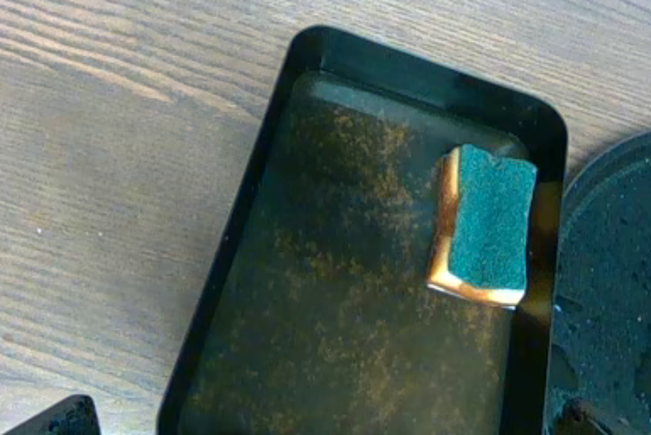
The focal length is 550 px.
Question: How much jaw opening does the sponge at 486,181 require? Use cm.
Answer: Best guess: 5.3 centimeters.

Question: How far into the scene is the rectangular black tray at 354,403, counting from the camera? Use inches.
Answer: It's 11.8 inches away.

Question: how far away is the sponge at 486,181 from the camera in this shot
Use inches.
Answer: The camera is 13.2 inches from the sponge at 486,181.

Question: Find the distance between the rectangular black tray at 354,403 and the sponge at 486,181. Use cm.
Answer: Looks like 15.3 centimeters.

